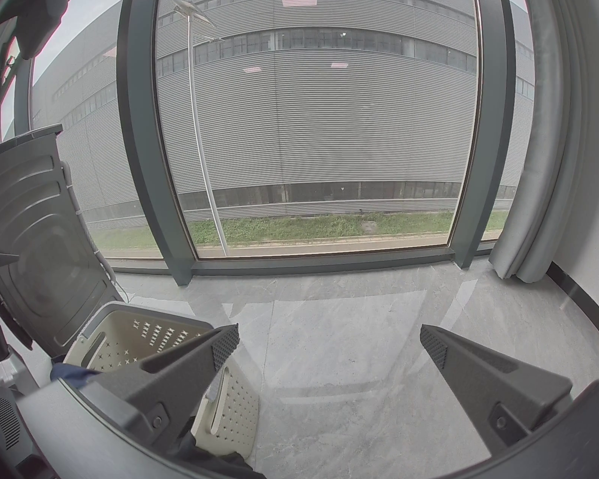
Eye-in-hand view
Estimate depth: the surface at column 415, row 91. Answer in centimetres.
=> 57.6 centimetres
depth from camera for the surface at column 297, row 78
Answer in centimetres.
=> 59.6 centimetres
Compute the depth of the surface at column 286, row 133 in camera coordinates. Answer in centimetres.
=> 70.9 centimetres
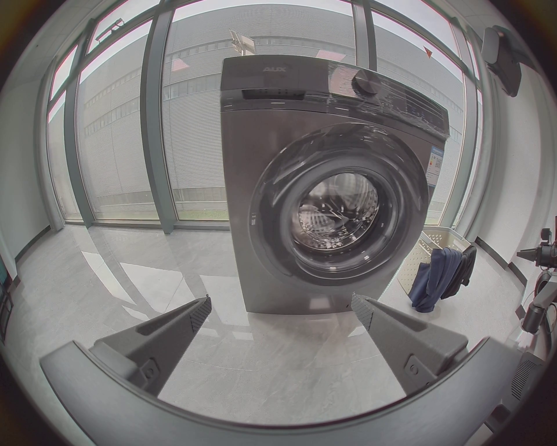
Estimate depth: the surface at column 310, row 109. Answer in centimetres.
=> 24.5 centimetres
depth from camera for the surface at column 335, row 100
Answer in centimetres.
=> 23.0 centimetres
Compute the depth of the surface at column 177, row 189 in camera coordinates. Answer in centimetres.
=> 108.2 centimetres
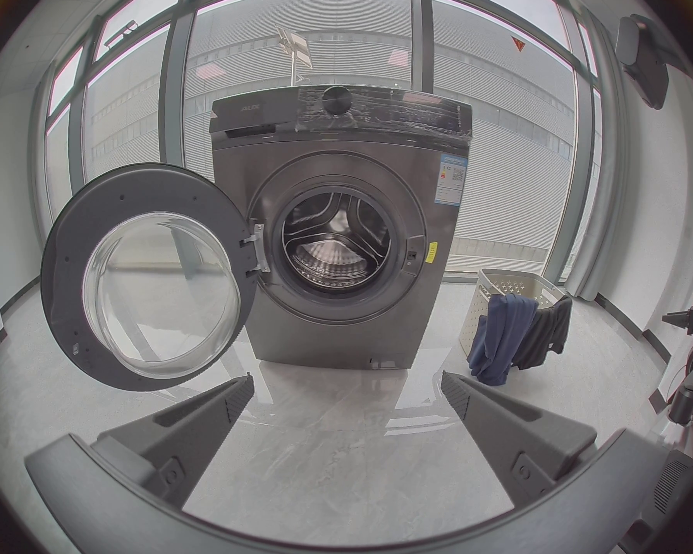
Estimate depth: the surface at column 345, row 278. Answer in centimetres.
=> 58.7 centimetres
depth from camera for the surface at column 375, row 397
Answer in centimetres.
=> 61.5 centimetres
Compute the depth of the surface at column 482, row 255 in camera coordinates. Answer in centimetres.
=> 134.5 centimetres
